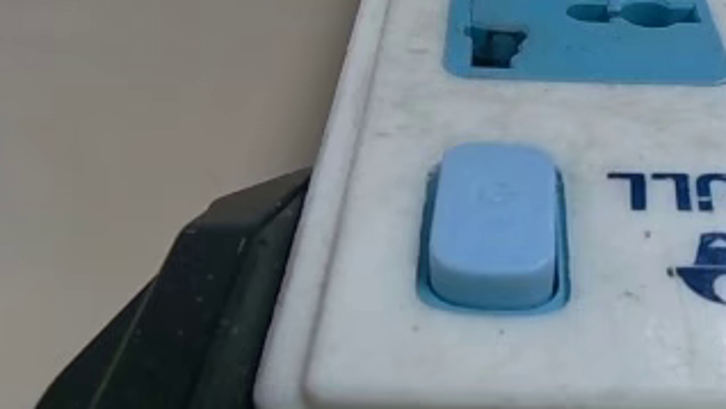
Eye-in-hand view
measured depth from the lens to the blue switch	3.0 in
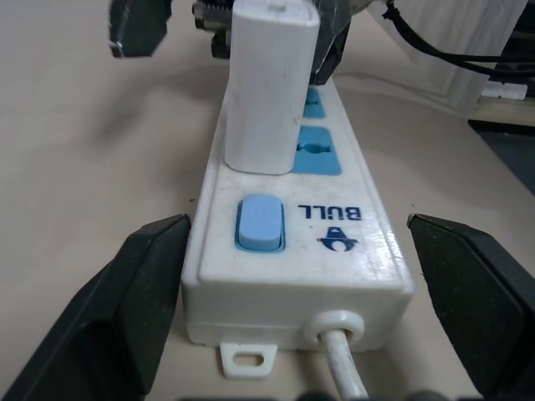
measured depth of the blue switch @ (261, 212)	3.6 in
